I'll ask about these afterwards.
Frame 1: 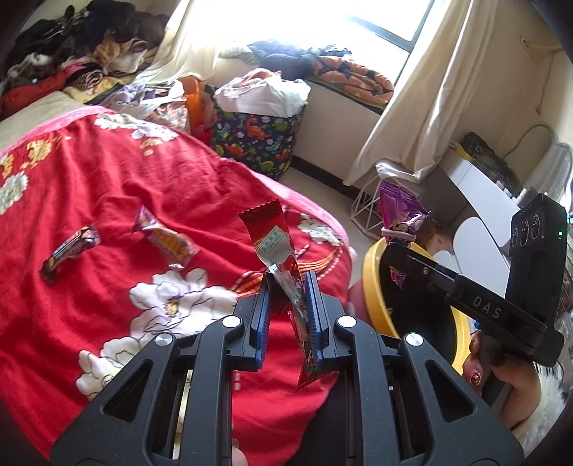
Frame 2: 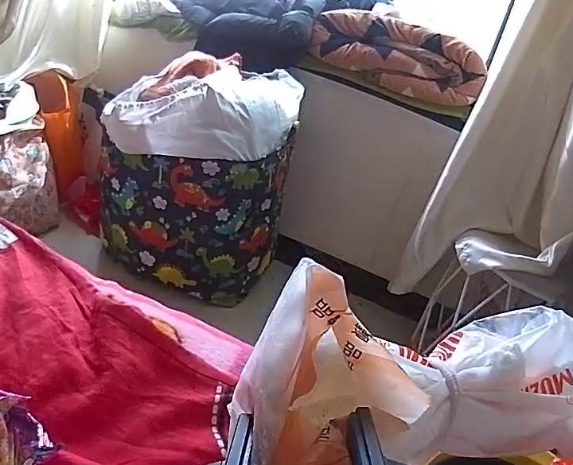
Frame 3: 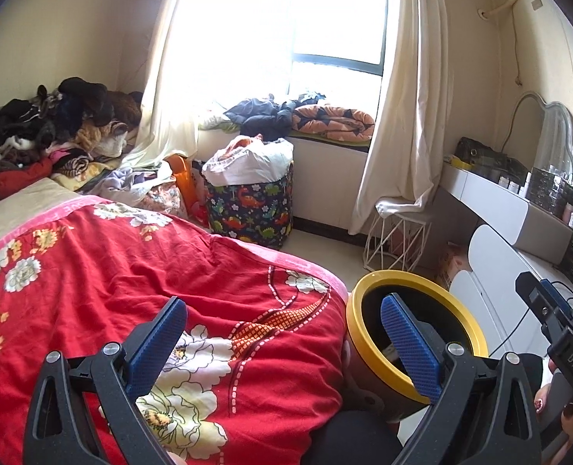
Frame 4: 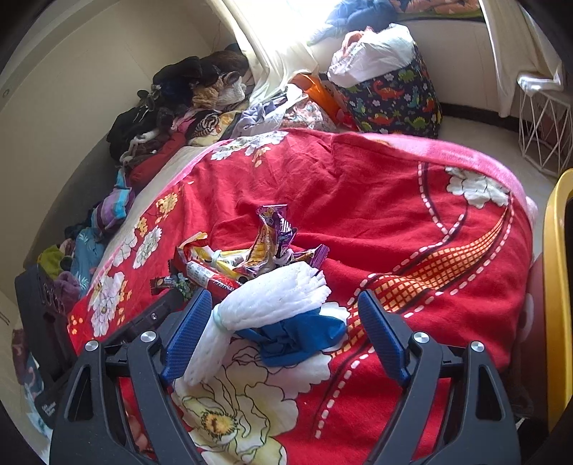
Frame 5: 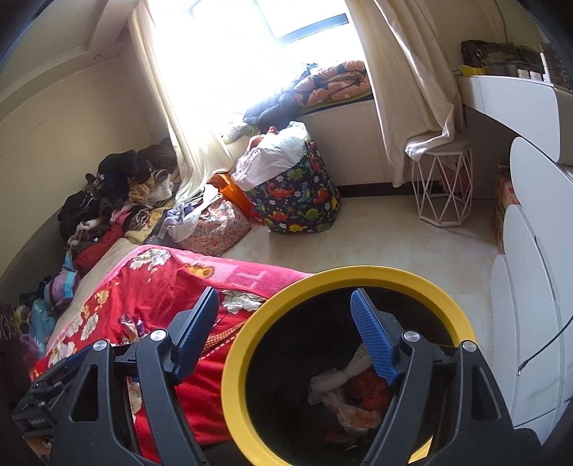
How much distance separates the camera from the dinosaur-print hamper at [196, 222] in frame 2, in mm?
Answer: 1196 mm
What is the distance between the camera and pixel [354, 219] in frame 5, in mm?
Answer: 1268 mm
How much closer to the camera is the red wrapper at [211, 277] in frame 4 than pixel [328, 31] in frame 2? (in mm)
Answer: 1250 mm
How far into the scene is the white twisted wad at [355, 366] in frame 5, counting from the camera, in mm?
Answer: 289 mm
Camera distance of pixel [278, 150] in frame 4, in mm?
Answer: 344 mm
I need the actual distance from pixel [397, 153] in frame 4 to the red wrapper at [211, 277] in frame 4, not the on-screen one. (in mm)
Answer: 220 mm
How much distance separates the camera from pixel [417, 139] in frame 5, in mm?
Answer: 825 mm
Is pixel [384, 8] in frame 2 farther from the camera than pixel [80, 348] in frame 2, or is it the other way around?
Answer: pixel [384, 8] in frame 2
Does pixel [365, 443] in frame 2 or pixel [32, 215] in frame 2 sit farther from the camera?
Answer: pixel [32, 215] in frame 2
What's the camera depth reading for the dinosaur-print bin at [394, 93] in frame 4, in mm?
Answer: 733 mm
